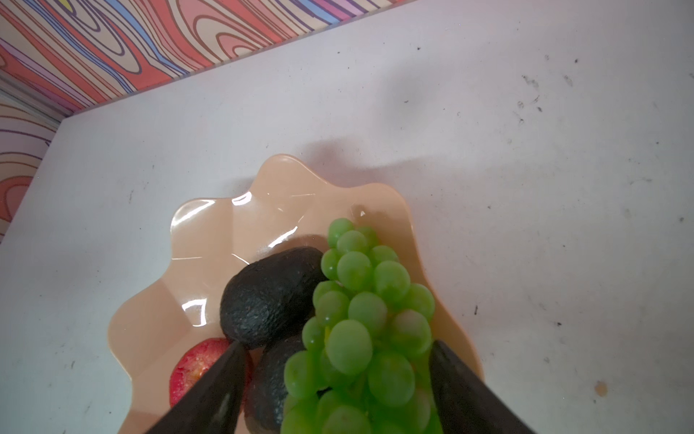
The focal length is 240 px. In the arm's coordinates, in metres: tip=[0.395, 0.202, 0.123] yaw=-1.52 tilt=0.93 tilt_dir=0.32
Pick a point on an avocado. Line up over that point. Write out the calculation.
Avocado: pixel (266, 297)
Going straight down, the gripper lands at: (379, 341)
Offset right in the picture: about -0.070 m
Offset up in the picture: about 0.029 m
Picture right, in the arm's axes = (cos(yaw), sin(yaw)) = (cos(-1.52), sin(-1.52)) = (0.051, -0.999)
Picture up, in the arm's axes = (-sin(yaw), cos(yaw)) = (0.999, 0.051)
Move = offset right * picture right + offset up * picture up = -0.070 * (0.051, -0.999) + 0.029 * (0.999, 0.051) = (0.025, 0.071) m
Goal = tip + move = (0.395, 0.202) + (0.025, 0.071) = (0.420, 0.273) m
Distance to move = sqrt(0.025^2 + 0.071^2) = 0.075 m
Already lined up (within 0.02 m)? 0.075 >= 0.02, so no
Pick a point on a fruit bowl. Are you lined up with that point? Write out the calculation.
Fruit bowl: pixel (225, 232)
Going straight down, the gripper lands at: (379, 341)
Offset right in the picture: about -0.130 m
Offset up in the picture: about 0.087 m
Picture right, in the arm's axes = (cos(yaw), sin(yaw)) = (cos(-1.52), sin(-1.52)) = (0.051, -0.999)
Picture up, in the arm's axes = (-sin(yaw), cos(yaw)) = (0.999, 0.051)
Move = offset right * picture right + offset up * picture up = -0.130 * (0.051, -0.999) + 0.087 * (0.999, 0.051) = (0.080, 0.134) m
Goal = tip + move = (0.395, 0.202) + (0.080, 0.134) = (0.475, 0.336) m
Distance to move = sqrt(0.080^2 + 0.134^2) = 0.156 m
Lined up (within 0.02 m)? 0.156 >= 0.02, so no
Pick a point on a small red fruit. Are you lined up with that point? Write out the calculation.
Small red fruit: pixel (198, 359)
Going straight down, the gripper lands at: (379, 341)
Offset right in the picture: about -0.119 m
Offset up in the picture: about -0.009 m
Picture right, in the arm's axes = (cos(yaw), sin(yaw)) = (cos(-1.52), sin(-1.52)) = (0.051, -0.999)
Picture up, in the arm's axes = (-sin(yaw), cos(yaw)) = (0.999, 0.051)
Move = offset right * picture right + offset up * picture up = -0.119 * (0.051, -0.999) + (-0.009) * (0.999, 0.051) = (-0.015, 0.118) m
Goal = tip + move = (0.395, 0.202) + (-0.015, 0.118) = (0.380, 0.320) m
Distance to move = sqrt((-0.015)^2 + 0.118^2) = 0.119 m
Lined up (within 0.02 m)? 0.119 >= 0.02, so no
